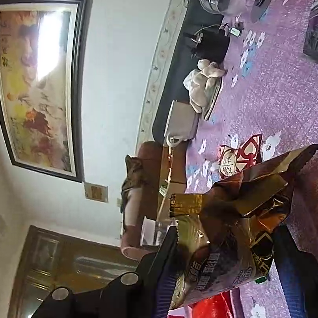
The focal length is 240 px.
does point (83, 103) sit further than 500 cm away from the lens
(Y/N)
N.
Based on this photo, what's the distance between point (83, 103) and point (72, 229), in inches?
~88.4 in.
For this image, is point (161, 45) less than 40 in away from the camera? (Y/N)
N.
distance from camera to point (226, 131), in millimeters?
~289 mm.
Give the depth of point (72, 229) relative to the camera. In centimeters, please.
~348.9 cm.
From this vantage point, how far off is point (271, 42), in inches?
~7.9 in.
